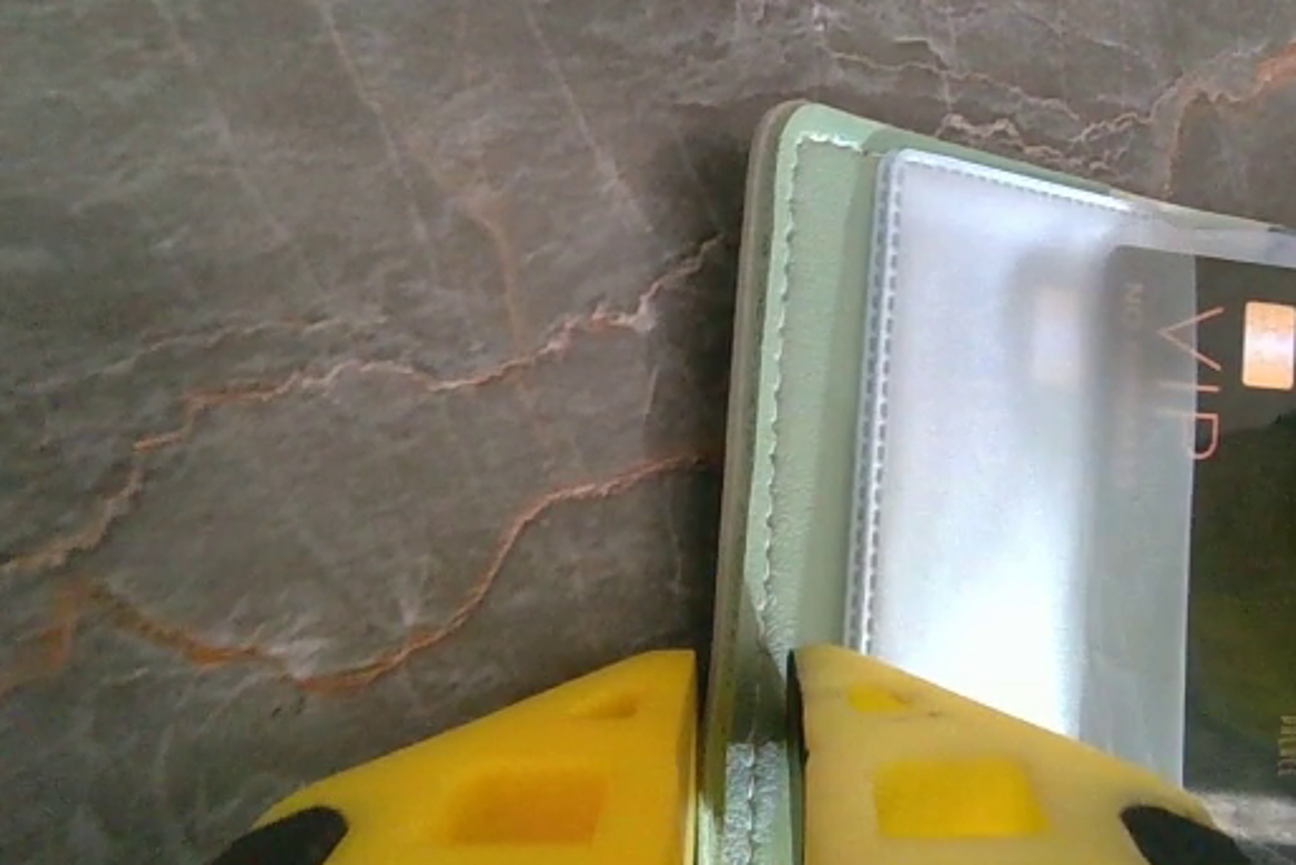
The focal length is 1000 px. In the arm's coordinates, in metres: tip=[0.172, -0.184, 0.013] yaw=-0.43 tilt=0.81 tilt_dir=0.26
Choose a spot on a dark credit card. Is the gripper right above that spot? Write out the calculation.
Dark credit card: at (1287, 586)
Spot straight below the gripper: (756, 702)
Error right in the picture ~ 0.074 m
Error up in the picture ~ 0.002 m
Picture right, in the arm's axes = (cos(yaw), sin(yaw)) = (cos(-0.43), sin(-0.43)) = (0.909, -0.417)
Picture up, in the arm's axes = (-sin(yaw), cos(yaw)) = (0.417, 0.909)
Move = error right * picture right + error up * picture up = 0.074 * (0.909, -0.417) + 0.002 * (0.417, 0.909) = (0.068, -0.029) m
Target = tip + move = (0.172, -0.184) + (0.068, -0.029) = (0.240, -0.213) m
Length of the move = sqrt(0.068**2 + (-0.029)**2) = 0.074 m
Lined up (within 0.02 m)? 0.074 >= 0.02, so no
